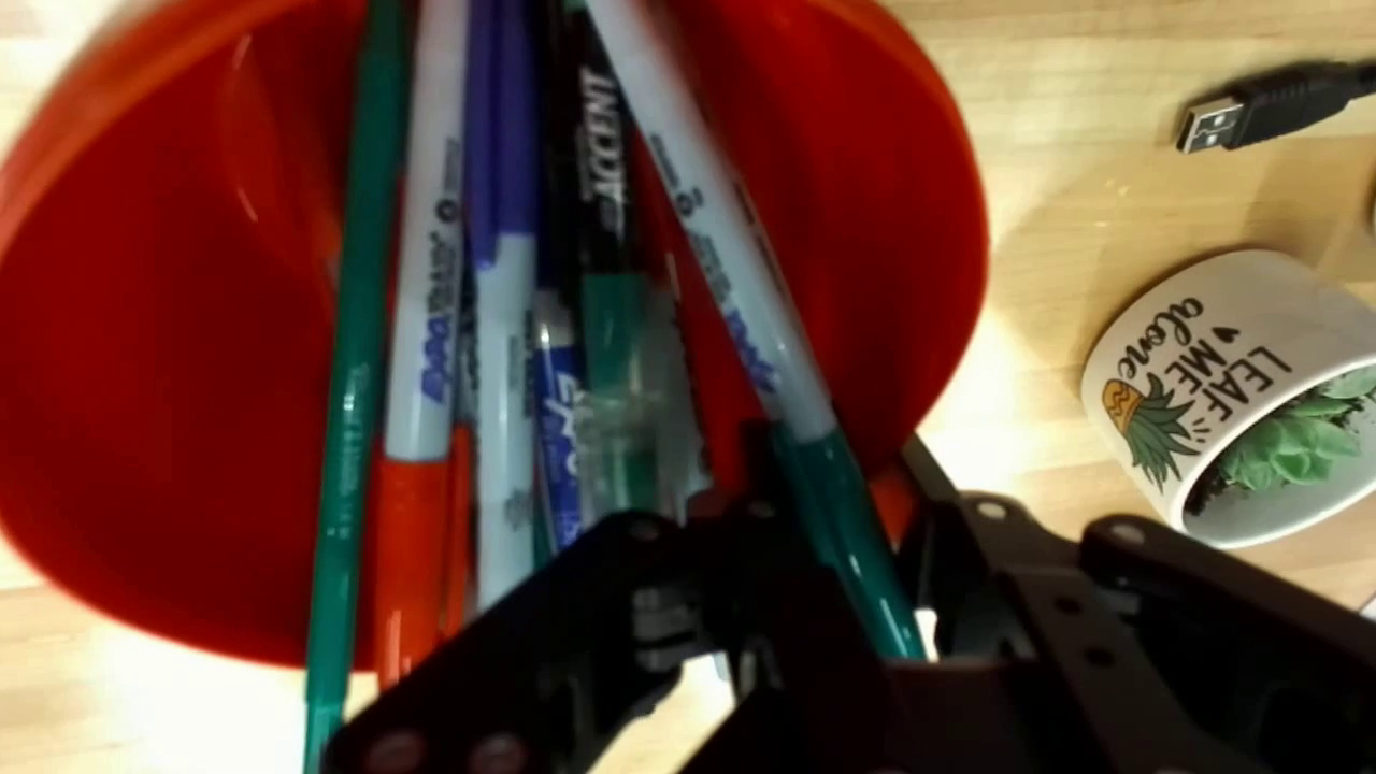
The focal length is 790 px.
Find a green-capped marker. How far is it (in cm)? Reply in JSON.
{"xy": [720, 246], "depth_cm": 13.1}
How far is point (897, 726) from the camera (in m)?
0.074
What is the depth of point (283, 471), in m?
0.160
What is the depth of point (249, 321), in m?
0.163
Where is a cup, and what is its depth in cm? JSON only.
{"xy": [139, 429], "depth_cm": 14.2}
